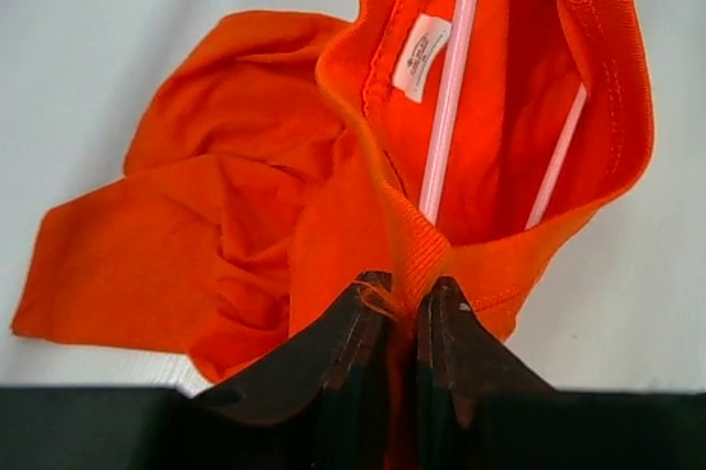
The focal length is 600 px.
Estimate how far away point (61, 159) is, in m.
0.424
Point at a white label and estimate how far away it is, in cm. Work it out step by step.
Pixel: (422, 55)
Opposite edges: (404, 92), (437, 17)
Span in the image = sqrt((437 - 404)^2 + (92 - 17)^2) = 82 px
Actual span ≈ 2.4 cm
Distance from the camera = focal length * actual span / span in the image = 600 * 2.4 / 82 = 17.6 cm
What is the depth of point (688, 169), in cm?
46.9
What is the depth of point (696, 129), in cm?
47.8
